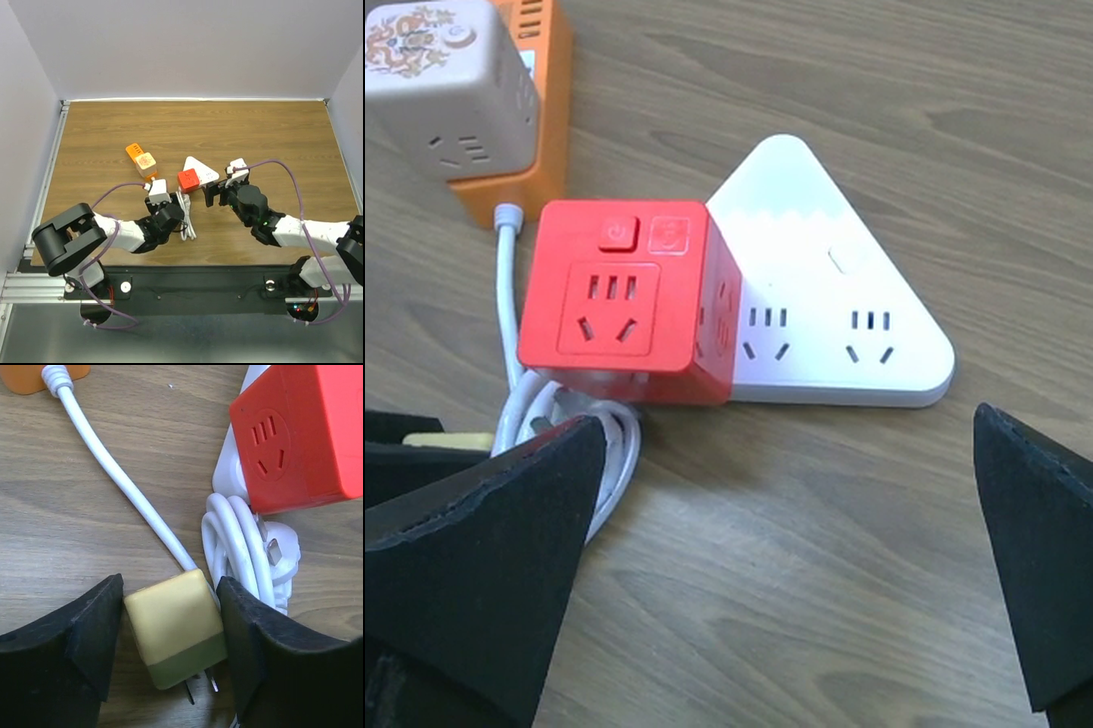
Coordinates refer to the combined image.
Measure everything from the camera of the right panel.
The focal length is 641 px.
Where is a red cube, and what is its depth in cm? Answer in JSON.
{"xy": [622, 302], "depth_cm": 20.3}
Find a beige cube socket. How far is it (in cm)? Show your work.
Location: (444, 91)
Endpoints: (436, 2), (453, 177)
Span in pixels = sqrt((453 - 436)**2 + (177 - 2)**2) = 176 px
Real span ~ 7.5 cm
Depth = focal length * real span / span in pixels = 641 * 7.5 / 176 = 27.3 cm
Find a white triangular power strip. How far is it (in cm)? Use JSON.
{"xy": [824, 302], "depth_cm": 25.8}
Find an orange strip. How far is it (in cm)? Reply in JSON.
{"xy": [539, 52], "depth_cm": 35.5}
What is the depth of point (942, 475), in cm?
26.1
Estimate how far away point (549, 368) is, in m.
0.201
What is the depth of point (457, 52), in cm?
26.6
